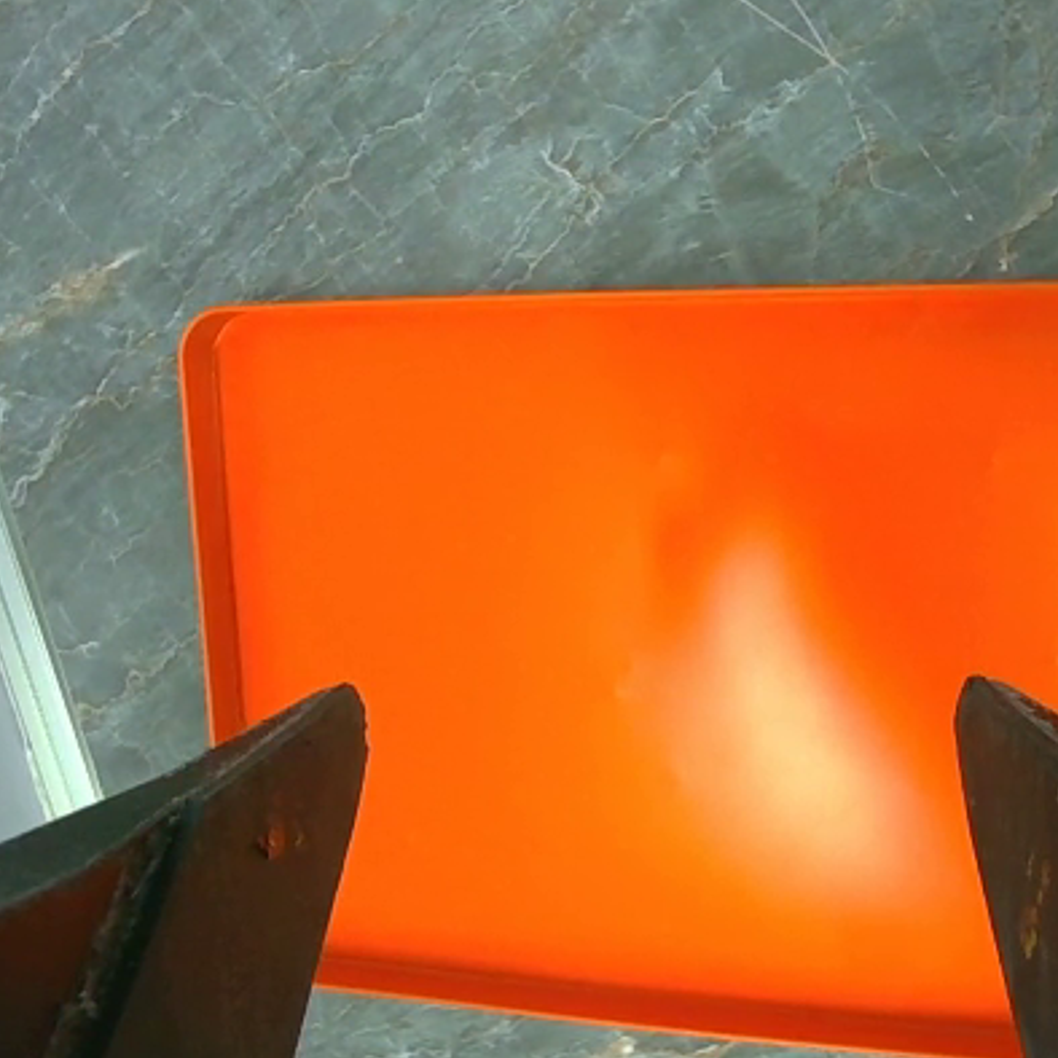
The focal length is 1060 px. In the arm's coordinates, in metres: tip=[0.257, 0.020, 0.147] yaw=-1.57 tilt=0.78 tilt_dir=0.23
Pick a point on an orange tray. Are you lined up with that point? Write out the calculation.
Orange tray: at (659, 567)
Spot straight below the gripper: (778, 581)
Offset right in the image ≈ -0.033 m
Offset up in the image ≈ 0.003 m
Image right, in the arm's axes = (cos(yaw), sin(yaw)) = (cos(-1.57), sin(-1.57)) = (0.001, -1.000)
Image up, in the arm's axes = (-sin(yaw), cos(yaw)) = (1.000, 0.001)
Move = offset right · image right + offset up · image up = -0.033 · (0.001, -1.000) + 0.003 · (1.000, 0.001) = (0.003, 0.033) m
Target = tip + move = (0.257, 0.020) + (0.003, 0.033) = (0.260, 0.053) m
Distance to move = √(0.003² + 0.033²) = 0.033 m
Lined up (within 0.02 m)? 0.033 ≥ 0.02, so no
